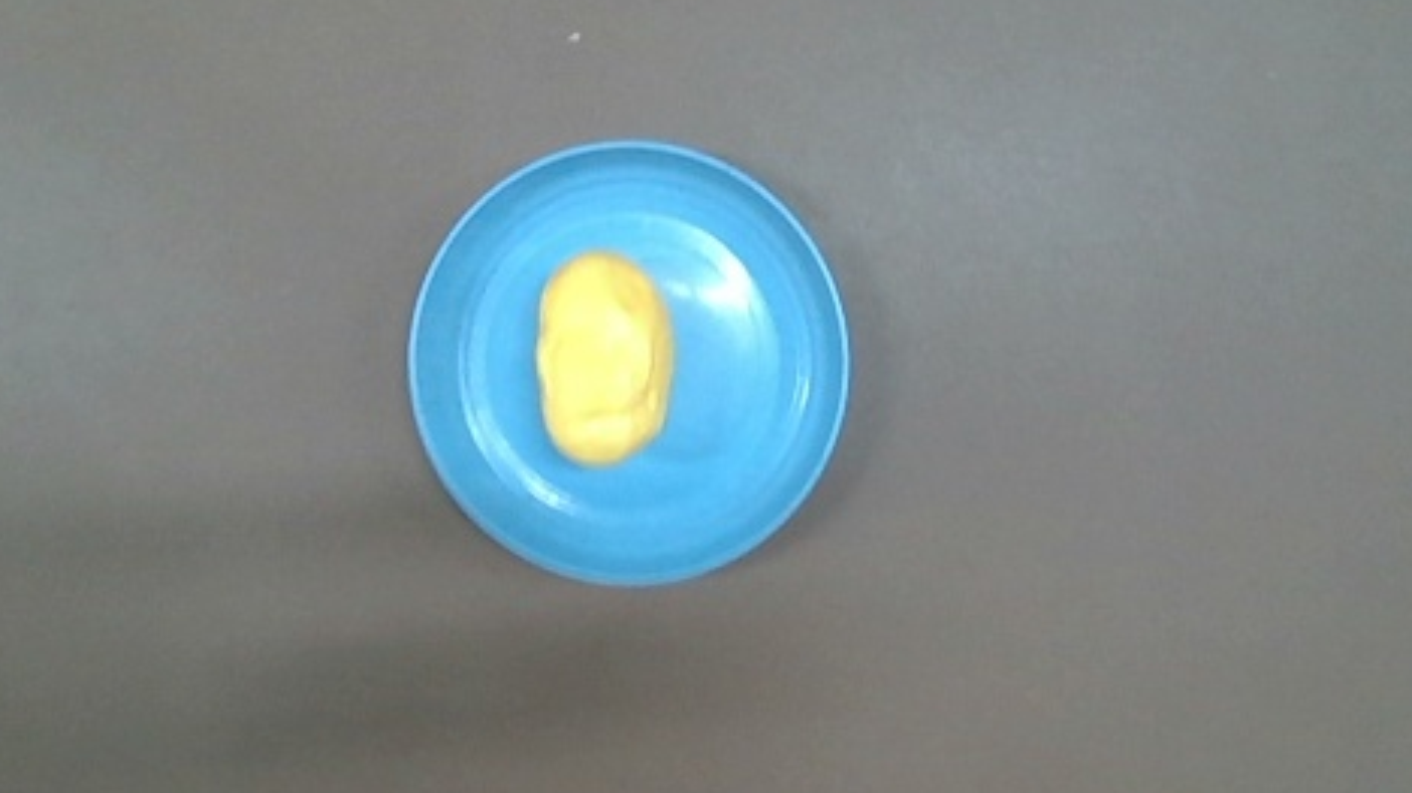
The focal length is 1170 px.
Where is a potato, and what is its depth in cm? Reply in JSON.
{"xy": [604, 360], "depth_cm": 49.6}
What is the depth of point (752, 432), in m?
0.536
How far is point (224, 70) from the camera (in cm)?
54.2
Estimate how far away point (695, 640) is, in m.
0.554
